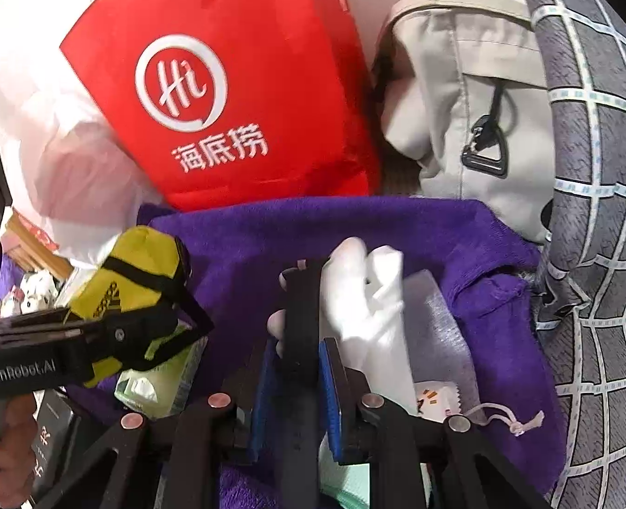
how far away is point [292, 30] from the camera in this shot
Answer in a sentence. That's 132 mm.
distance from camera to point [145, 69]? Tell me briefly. Maybe 159 mm.
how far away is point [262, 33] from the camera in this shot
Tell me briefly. Estimated at 135 mm.
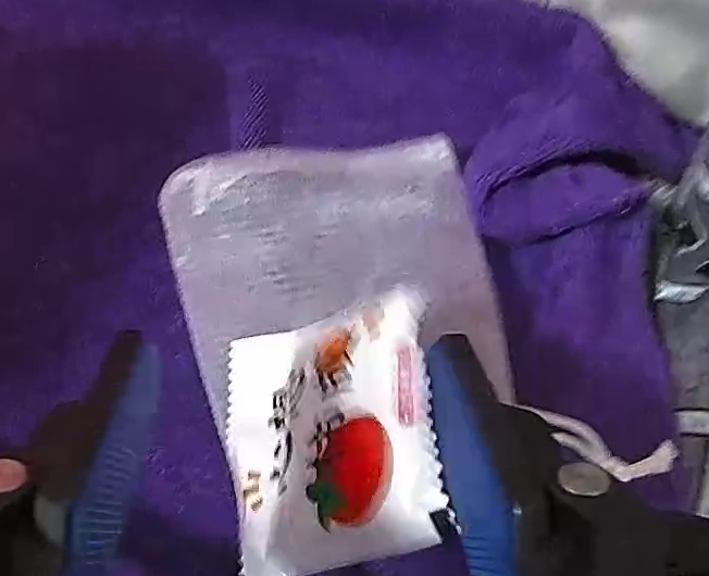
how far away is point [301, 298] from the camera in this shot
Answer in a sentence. That's 180 mm.
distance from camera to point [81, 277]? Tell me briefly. Maybe 196 mm.
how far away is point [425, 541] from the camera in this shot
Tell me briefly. Estimated at 143 mm.
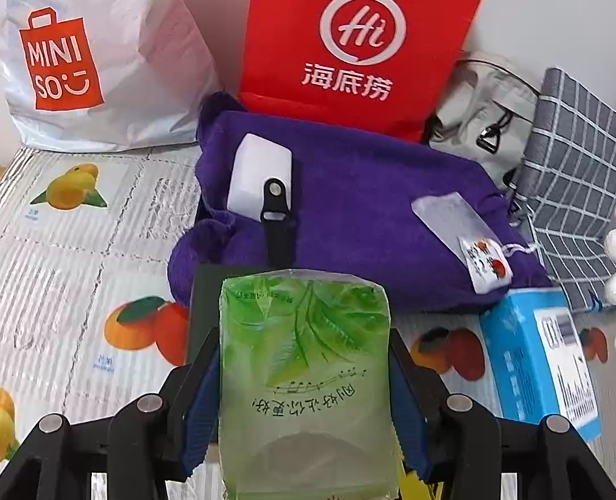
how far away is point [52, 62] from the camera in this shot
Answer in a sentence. That's 206 mm.
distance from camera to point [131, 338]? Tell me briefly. Maybe 233 mm.
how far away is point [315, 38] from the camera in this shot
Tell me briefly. Estimated at 304 mm.
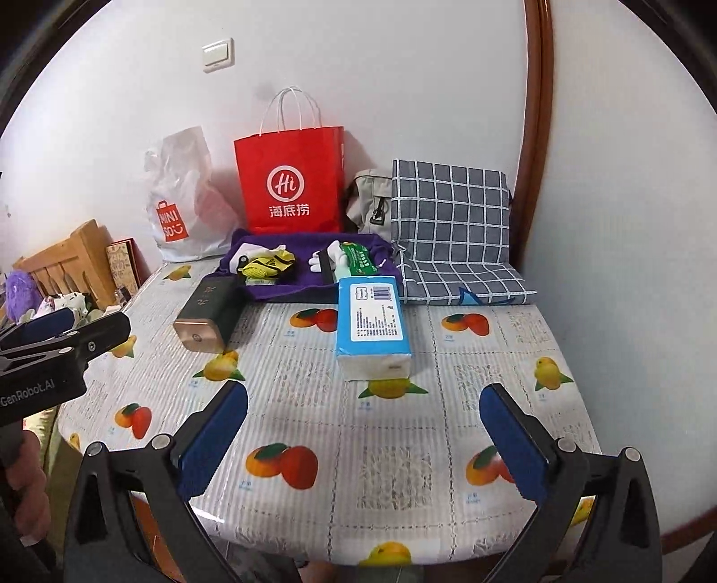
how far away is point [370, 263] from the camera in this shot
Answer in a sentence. That's 502 mm.
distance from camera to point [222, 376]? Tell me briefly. Maybe 352 mm.
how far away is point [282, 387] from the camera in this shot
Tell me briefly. Estimated at 341 mm.
